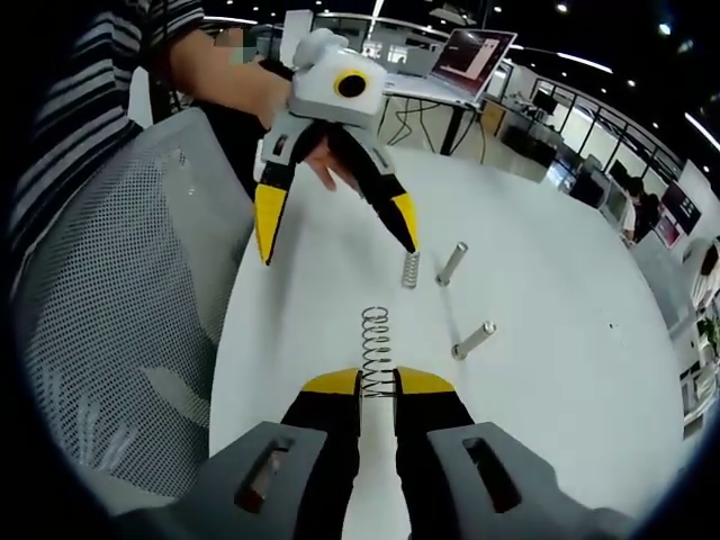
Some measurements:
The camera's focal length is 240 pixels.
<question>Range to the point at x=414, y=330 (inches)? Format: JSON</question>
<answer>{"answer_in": 8.6}</answer>
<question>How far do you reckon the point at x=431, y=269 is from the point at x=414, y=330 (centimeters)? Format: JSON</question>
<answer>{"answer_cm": 8.5}</answer>
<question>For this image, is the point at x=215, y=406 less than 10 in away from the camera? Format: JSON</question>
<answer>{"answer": true}</answer>
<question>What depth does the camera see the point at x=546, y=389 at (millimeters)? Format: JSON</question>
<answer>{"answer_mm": 184}</answer>
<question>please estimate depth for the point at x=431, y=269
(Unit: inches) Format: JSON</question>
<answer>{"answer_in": 10.8}</answer>
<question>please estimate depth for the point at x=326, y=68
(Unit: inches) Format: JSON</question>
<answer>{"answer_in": 5.2}</answer>
